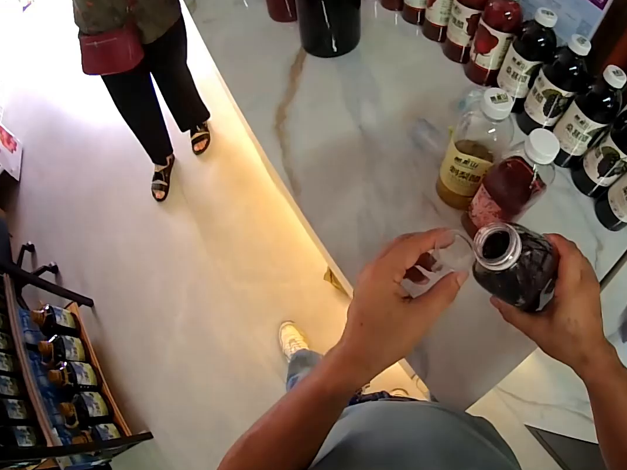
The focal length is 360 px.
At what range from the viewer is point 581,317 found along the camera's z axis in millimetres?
264

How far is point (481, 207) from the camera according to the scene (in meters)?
0.478

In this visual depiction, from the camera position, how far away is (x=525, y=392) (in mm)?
852

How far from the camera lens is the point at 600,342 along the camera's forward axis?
0.265m

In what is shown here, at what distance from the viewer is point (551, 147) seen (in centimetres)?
32.8

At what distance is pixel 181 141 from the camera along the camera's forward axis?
1.651 meters

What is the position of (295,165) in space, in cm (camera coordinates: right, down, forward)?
(-3.5, -12.6, 65.5)

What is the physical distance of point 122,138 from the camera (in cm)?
138.4

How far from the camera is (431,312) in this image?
28.4 centimetres

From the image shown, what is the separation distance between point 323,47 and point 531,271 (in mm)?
662

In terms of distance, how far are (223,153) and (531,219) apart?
1392mm

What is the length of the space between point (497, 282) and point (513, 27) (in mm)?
497

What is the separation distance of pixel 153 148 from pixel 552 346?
1.662 metres

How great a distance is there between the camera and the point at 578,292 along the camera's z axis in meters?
0.268

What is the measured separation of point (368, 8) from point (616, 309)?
0.947m

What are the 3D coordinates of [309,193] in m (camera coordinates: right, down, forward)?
(-0.007, -0.072, 0.624)

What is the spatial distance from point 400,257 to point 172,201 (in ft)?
5.005

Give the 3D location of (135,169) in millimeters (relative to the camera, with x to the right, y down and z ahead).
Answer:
(-788, -260, 1418)
